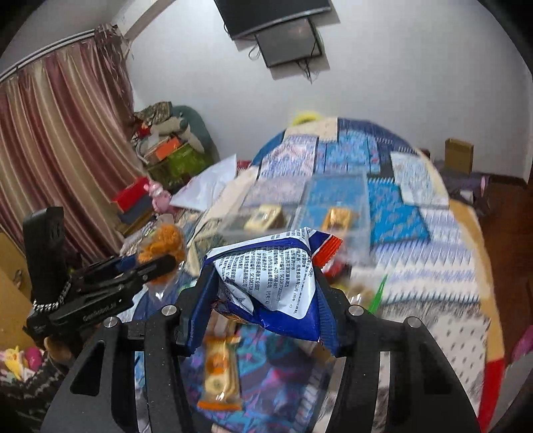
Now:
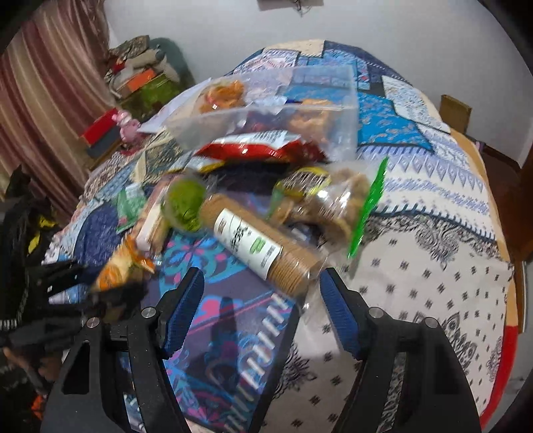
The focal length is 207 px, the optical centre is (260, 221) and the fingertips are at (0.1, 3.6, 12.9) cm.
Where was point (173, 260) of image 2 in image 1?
[245, 343]
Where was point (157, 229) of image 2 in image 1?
[229, 323]
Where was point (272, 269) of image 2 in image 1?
[315, 350]
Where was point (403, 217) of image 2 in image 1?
[399, 304]
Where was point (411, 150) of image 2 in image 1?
[411, 243]
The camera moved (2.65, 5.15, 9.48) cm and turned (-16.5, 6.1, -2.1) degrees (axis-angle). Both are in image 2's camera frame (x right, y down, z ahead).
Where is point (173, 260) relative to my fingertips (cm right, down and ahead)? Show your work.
Match in image 1: (245, 343)
Lens distortion: significant, but it mostly cancels in the depth
Corrected for the turn = (245, 343) rotated by (16.5, -6.1, 2.1) degrees = (222, 273)
Disparity in x = 222 - 173 = 49 px
Pixels from centre = 222 - 260 = -38 px
Depth = (focal length * move right - pixels from centre * move ahead) / disparity = (207 * 2.65 - (-38) * 9.48) / 49 = (548.55 - (-360.24)) / 49 = 908.79 / 49 = 18.5 cm
Right of the camera ~ -8.4 cm
Down from the camera ~ 3.9 cm
From the fingertips = (right, down, depth) - fingertips = (-8.4, 3.9, 18.5) - (0.1, 3.6, 12.9) = (-8.5, 0.3, 5.6) cm
Between the fingers? no
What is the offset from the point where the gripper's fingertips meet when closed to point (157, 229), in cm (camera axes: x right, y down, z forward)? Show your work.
Match in image 1: (229, 323)
Lens distortion: too large to triangulate
Depth by eye ~ 18.8 cm
Right of the camera ~ -10.3 cm
Down from the camera ~ 0.8 cm
From the fingertips = (right, down, depth) - fingertips = (-10.3, 0.8, 18.8) - (0.1, 3.6, 12.9) = (-10.4, -2.8, 5.9) cm
Between the fingers? no
